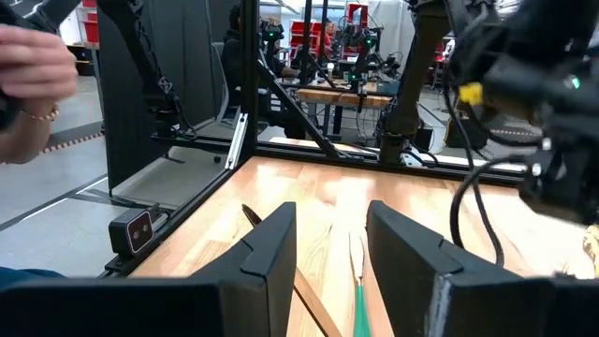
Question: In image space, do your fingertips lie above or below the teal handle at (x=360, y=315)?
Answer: above

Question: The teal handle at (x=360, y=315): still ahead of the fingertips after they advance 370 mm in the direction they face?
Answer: no

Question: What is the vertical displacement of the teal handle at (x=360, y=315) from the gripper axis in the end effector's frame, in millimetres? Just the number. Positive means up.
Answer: -214

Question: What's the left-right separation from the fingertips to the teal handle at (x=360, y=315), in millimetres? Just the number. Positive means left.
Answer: -59

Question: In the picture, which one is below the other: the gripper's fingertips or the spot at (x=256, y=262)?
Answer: the spot at (x=256, y=262)

